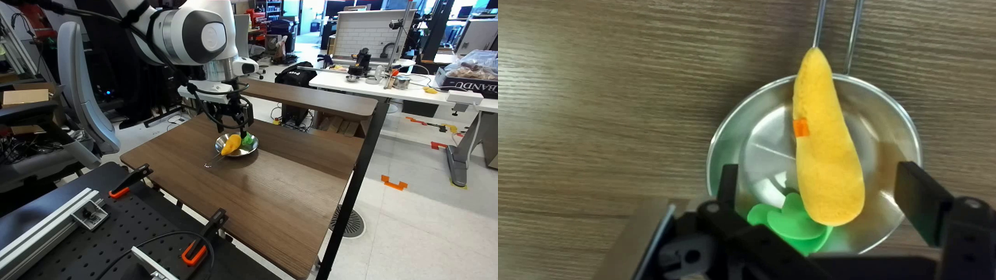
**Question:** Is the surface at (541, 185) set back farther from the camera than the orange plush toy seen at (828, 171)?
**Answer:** Yes

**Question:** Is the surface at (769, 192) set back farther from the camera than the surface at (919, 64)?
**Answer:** Yes

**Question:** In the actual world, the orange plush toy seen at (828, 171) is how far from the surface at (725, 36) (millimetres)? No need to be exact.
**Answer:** Approximately 104 mm

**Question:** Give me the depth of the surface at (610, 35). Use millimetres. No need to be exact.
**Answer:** Approximately 216 mm

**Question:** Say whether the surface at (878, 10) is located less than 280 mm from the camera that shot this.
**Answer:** Yes

